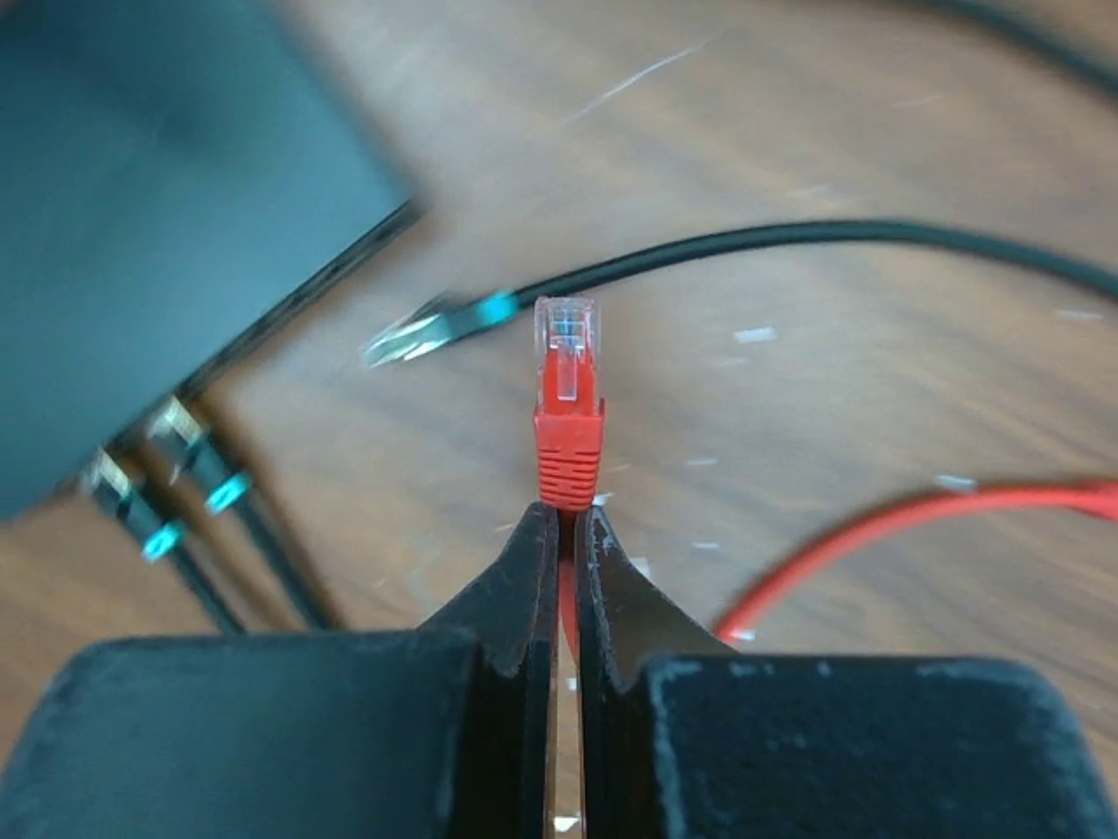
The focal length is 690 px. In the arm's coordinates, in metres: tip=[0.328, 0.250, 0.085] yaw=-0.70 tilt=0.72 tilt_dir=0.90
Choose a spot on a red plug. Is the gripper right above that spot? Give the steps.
Red plug: at (568, 406)
Spot straight below the gripper: (574, 452)
Error right in the picture: about 0.001 m
Error up in the picture: about 0.025 m
Picture right, in the arm's axes = (cos(yaw), sin(yaw)) = (cos(-0.70), sin(-0.70)) = (0.765, -0.644)
Picture up, in the arm's axes = (-sin(yaw), cos(yaw)) = (0.644, 0.765)
Move = error right * picture right + error up * picture up = 0.001 * (0.765, -0.644) + 0.025 * (0.644, 0.765) = (0.017, 0.018) m
New position = tip + move = (0.328, 0.250) + (0.017, 0.018) = (0.345, 0.268) m
Distance to move = sqrt(0.017^2 + 0.018^2) = 0.025 m
Lined up (within 0.02 m)? 0.025 >= 0.02, so no
